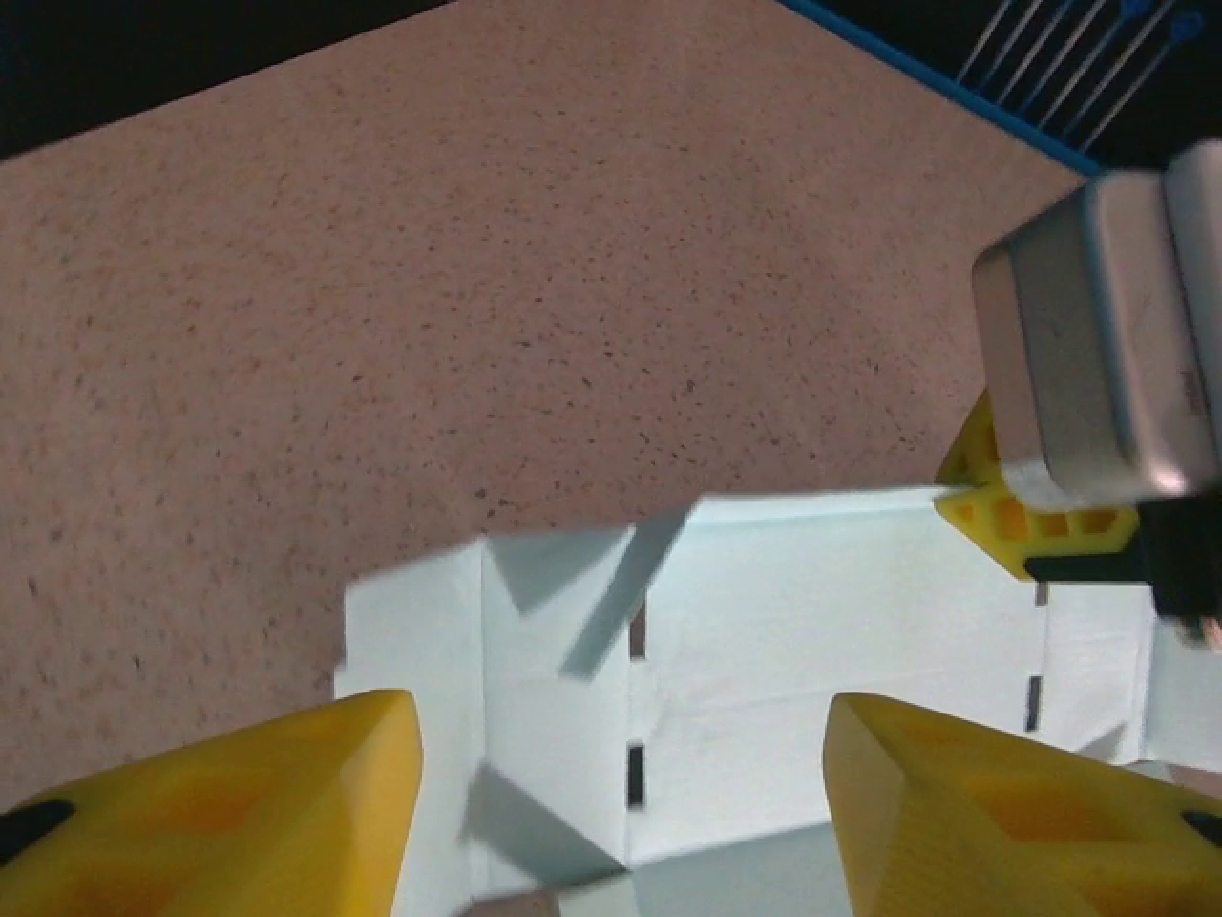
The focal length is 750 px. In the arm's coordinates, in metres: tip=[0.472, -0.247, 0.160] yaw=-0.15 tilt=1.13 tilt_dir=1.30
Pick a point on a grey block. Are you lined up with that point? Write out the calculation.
Grey block: pixel (1098, 325)
Going straight down, the gripper lands at: (502, 882)
Gap right in the picture ≈ 0.050 m
Gap up in the picture ≈ 0.039 m
Picture right, in the arm's axes = (cos(yaw), sin(yaw)) = (cos(-0.15), sin(-0.15)) = (0.989, -0.149)
Picture up, in the arm's axes = (-sin(yaw), cos(yaw)) = (0.149, 0.989)
Move = gap right × picture right + gap up × picture up = 0.050 × (0.989, -0.149) + 0.039 × (0.149, 0.989) = (0.055, 0.031) m
New position = tip + move = (0.472, -0.247) + (0.055, 0.031) = (0.527, -0.216) m
Distance to move = √(0.055² + 0.031²) = 0.063 m
Lined up (within 0.02 m)? 0.063 ≥ 0.02, so no
